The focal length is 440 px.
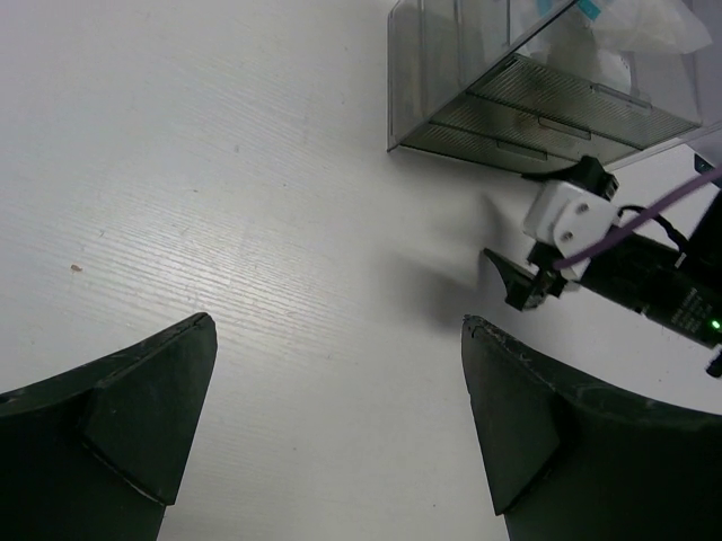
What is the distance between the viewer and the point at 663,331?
58.8cm

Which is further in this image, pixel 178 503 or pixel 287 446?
pixel 287 446

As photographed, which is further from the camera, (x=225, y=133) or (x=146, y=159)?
(x=225, y=133)

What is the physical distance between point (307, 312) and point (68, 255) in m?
0.178

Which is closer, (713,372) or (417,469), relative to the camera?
(713,372)

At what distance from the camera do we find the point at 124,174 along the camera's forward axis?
1.072 ft

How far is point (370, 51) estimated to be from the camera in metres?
0.450

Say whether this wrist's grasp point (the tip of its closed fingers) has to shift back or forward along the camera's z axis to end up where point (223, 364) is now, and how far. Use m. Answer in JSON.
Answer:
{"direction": "forward", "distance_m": 0.185}

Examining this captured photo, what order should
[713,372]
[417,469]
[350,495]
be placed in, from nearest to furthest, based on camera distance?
[713,372] < [350,495] < [417,469]

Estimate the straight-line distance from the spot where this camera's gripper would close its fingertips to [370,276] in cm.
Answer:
25.6

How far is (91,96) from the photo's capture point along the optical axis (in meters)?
0.326

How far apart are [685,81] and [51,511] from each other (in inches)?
19.69

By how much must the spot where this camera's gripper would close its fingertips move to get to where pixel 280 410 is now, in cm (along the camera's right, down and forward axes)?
(-5.1, 9.0, 19.7)

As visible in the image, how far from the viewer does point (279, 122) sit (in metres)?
0.390

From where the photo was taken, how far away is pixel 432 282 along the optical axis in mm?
433

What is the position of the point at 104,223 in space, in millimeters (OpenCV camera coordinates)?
(-178, -37, 315)

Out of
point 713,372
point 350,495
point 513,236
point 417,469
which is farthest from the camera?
point 513,236

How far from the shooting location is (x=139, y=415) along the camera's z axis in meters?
0.098

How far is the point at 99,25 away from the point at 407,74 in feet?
0.843

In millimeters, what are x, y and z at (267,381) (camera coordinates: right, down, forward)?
(-66, 84, 346)

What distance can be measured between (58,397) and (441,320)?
0.380 meters

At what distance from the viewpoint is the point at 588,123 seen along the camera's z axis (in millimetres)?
387

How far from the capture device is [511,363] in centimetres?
10.0

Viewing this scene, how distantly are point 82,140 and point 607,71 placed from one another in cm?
39.5

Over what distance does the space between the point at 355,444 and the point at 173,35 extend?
0.372 metres

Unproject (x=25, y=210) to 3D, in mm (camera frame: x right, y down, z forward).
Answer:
(-221, -44, 295)

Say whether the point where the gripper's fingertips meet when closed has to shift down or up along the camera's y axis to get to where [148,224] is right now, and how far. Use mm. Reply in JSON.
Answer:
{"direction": "up", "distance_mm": 54}
